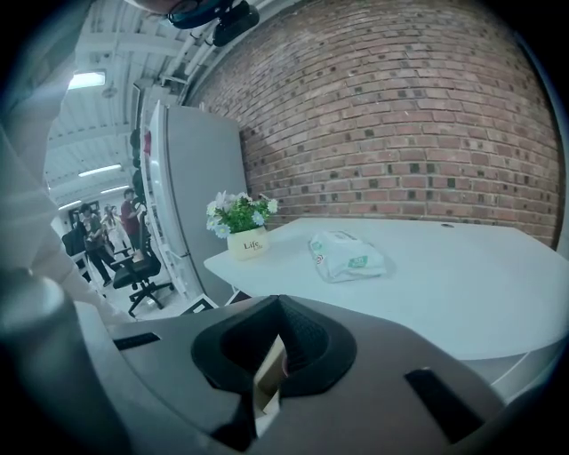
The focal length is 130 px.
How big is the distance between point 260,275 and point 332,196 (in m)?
0.553

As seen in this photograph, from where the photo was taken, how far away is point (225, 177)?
2.508 ft

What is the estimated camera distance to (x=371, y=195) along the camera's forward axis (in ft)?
1.799

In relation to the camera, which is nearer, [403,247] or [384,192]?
[403,247]

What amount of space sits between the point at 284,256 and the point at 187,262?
0.582 m

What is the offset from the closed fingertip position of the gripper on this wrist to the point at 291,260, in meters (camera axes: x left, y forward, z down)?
(-0.026, 0.214, 0.027)

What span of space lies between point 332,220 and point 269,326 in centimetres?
61.1

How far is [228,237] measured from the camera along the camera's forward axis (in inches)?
13.66

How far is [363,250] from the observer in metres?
0.210

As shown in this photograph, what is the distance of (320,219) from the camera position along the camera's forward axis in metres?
0.692

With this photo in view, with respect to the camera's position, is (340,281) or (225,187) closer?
(340,281)

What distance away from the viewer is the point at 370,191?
0.547 metres

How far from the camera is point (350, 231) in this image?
46.1 centimetres

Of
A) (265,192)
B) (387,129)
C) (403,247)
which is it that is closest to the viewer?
(403,247)

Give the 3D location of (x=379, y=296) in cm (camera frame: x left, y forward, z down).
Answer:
(-14.4, 16.4, 10.3)

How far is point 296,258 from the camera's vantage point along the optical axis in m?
0.328

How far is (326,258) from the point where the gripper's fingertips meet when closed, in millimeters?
146

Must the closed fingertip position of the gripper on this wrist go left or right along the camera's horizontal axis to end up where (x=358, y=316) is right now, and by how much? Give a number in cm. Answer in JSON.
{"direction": "right", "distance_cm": 5.4}

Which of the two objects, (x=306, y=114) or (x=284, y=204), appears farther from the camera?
(x=284, y=204)

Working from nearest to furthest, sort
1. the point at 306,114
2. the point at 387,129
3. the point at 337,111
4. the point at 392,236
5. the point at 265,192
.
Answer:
the point at 392,236
the point at 387,129
the point at 337,111
the point at 306,114
the point at 265,192

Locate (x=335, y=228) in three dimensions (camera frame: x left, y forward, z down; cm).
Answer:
(-21.0, 51.7, 0.4)

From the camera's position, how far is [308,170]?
0.686 m

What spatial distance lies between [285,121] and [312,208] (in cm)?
53.8

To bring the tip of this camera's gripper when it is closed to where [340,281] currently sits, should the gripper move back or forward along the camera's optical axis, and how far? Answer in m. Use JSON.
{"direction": "forward", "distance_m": 0.095}

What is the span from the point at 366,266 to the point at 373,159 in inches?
21.58

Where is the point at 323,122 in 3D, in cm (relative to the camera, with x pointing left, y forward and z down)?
(-20.1, 55.8, -53.2)

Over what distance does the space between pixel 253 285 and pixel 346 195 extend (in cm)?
58.9
